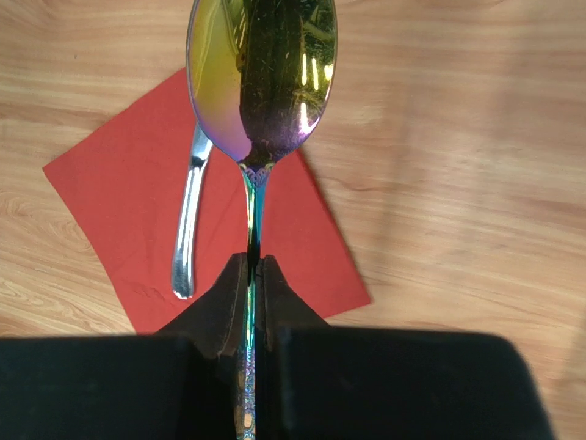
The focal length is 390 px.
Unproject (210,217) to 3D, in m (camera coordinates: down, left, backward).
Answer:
(-0.002, 0.061, -0.287)

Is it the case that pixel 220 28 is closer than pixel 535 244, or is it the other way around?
pixel 220 28

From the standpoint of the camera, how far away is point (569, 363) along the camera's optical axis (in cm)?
26.1

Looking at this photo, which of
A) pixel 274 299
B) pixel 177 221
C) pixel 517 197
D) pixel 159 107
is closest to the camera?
pixel 274 299

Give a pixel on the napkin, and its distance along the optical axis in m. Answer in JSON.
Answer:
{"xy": [131, 193], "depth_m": 0.296}

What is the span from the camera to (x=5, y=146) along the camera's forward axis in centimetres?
31.5

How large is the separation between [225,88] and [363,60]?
14.8cm

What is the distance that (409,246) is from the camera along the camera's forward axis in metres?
0.261

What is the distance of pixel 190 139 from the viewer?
27.2 centimetres

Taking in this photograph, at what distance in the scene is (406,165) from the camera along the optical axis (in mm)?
246

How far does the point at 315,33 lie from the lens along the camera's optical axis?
10.8 centimetres

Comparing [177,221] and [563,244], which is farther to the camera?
[177,221]

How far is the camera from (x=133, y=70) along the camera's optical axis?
26.7cm

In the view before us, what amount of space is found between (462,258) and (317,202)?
9.6 centimetres

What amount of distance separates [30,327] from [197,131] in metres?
0.291

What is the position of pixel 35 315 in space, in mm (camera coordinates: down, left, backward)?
(97, 262, -371)

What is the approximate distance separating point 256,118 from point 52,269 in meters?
0.324

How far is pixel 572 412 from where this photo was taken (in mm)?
271
